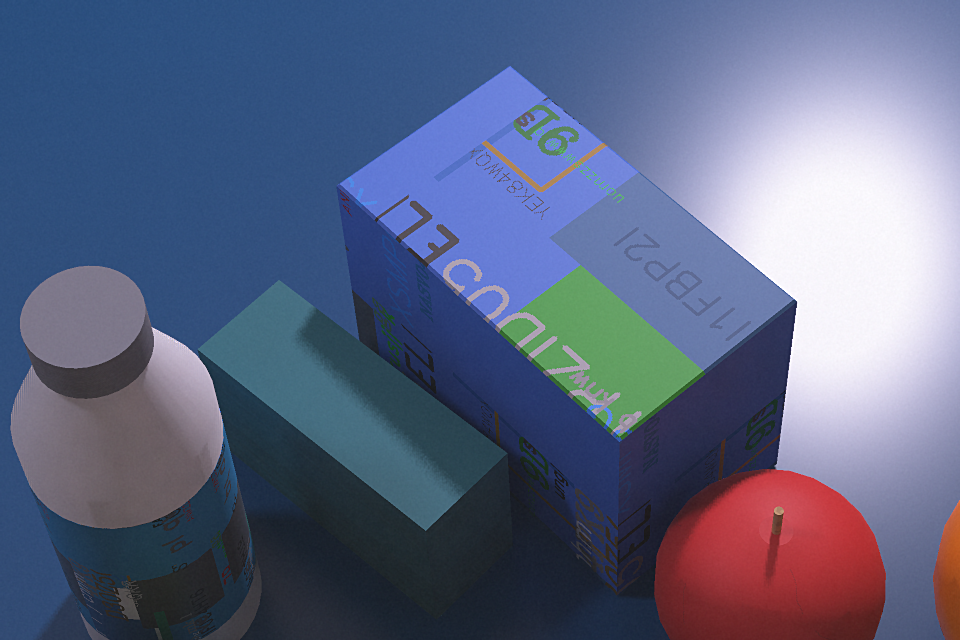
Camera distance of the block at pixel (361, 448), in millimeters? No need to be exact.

610 millimeters or so.

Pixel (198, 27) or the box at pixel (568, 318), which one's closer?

Looks like the box at pixel (568, 318).

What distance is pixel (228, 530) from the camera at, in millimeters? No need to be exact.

Looks like 595 millimeters.

